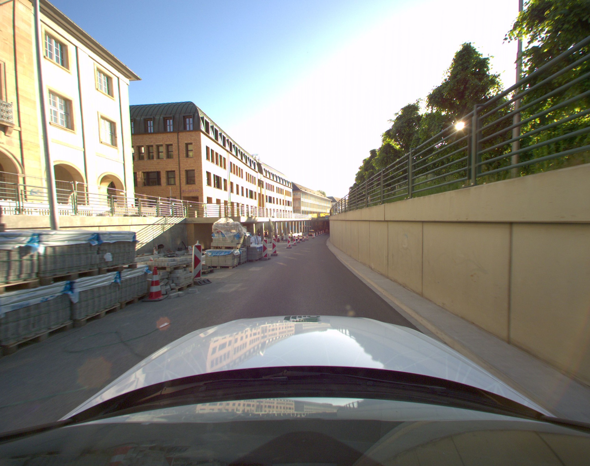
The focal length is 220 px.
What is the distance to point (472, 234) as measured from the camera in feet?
10.8

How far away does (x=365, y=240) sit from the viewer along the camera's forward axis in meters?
9.27

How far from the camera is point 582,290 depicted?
6.52 ft

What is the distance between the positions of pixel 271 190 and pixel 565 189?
69.5 metres

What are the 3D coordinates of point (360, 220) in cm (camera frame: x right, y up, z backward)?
(271, 51, -980)

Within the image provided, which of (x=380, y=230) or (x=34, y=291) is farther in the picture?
(x=380, y=230)

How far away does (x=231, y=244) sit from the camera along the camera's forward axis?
10192 mm

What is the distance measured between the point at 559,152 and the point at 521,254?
1.09m

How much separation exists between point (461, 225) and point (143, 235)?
57.3ft

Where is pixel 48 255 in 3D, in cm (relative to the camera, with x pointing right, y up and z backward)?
(-378, -35, -333)

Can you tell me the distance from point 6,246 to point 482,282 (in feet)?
21.3

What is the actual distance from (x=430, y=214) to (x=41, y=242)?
21.0 feet

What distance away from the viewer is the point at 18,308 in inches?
117

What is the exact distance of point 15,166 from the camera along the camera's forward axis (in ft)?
40.3

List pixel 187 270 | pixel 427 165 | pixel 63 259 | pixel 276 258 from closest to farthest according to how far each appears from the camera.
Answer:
pixel 63 259 → pixel 427 165 → pixel 187 270 → pixel 276 258

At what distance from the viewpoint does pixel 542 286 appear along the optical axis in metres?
2.33

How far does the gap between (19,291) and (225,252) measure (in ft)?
21.6

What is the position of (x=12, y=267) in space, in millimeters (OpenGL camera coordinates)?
(-3877, -483, -2985)

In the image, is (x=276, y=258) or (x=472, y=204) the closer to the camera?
(x=472, y=204)

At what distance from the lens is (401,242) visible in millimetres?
5711

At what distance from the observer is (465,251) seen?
11.3ft

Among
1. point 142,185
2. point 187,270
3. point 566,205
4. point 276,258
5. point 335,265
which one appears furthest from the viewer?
point 142,185

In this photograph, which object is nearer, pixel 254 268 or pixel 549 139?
pixel 549 139
